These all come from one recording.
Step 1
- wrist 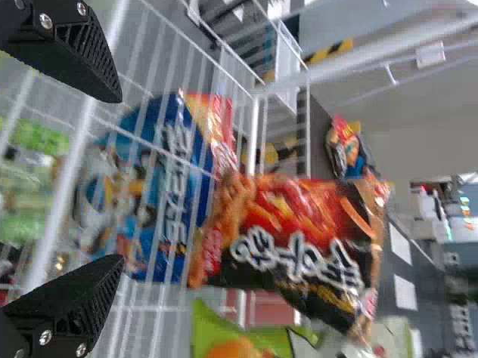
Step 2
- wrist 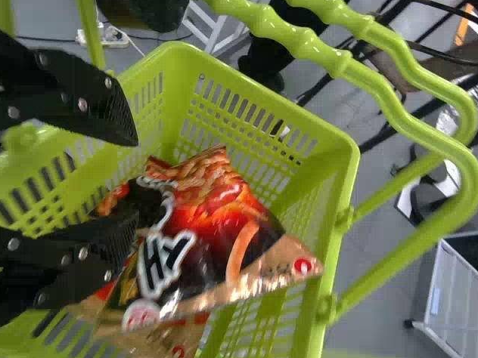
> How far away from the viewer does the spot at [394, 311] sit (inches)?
59.1
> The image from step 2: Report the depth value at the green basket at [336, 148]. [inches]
14.4
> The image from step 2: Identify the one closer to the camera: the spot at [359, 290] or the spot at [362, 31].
spot at [362, 31]
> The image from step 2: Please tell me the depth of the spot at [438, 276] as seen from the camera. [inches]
64.6
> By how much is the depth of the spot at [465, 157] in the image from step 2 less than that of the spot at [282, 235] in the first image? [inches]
6.6
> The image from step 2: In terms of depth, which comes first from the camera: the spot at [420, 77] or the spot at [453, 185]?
spot at [420, 77]
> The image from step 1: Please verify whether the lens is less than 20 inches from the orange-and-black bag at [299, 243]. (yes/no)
Yes
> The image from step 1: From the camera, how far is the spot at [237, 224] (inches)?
12.9
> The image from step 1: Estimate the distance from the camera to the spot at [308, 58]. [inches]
78.0
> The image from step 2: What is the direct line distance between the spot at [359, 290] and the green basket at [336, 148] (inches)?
8.3
